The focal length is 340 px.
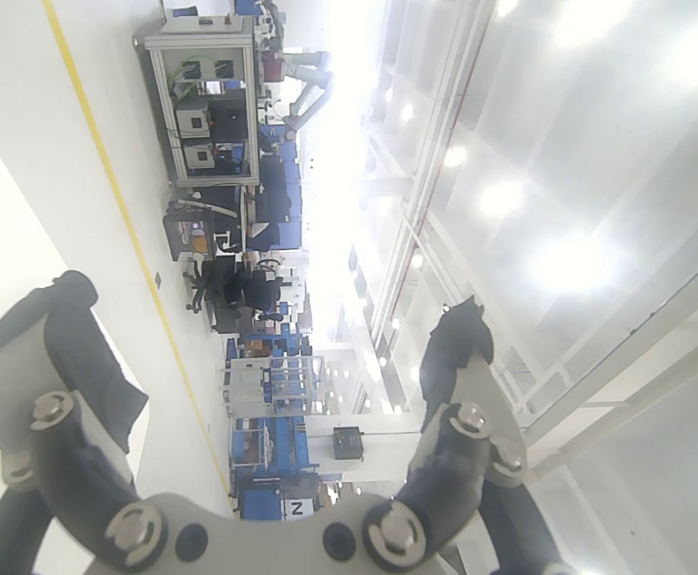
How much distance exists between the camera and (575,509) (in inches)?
181.89

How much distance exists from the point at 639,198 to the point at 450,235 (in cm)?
242.4

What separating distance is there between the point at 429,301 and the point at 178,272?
169.50 inches

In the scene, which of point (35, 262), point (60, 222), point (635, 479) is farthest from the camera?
point (635, 479)

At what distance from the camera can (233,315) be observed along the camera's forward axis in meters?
4.081

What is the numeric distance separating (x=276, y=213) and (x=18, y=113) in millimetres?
2531

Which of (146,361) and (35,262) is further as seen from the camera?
(146,361)

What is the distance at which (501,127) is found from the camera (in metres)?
4.535

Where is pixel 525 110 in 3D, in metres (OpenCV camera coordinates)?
(1.782, -1.871, 4.225)

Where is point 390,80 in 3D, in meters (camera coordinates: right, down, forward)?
(0.602, -3.544, 6.314)

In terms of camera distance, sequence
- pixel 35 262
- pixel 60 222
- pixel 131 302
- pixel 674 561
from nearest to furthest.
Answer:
pixel 35 262
pixel 60 222
pixel 131 302
pixel 674 561

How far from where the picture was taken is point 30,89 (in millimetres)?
1154

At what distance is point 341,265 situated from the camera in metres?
6.146

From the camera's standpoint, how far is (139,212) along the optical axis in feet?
6.901

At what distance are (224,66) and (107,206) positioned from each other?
142.6 centimetres

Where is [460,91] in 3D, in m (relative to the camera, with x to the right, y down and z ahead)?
(1.342, -2.523, 4.967)

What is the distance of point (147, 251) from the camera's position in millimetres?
2239

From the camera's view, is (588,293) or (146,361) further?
(588,293)

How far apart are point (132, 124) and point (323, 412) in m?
5.405

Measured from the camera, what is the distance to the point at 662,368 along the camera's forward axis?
3579 millimetres

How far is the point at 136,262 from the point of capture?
208.1cm

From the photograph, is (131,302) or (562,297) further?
(562,297)

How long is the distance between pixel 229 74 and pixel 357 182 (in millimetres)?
3618
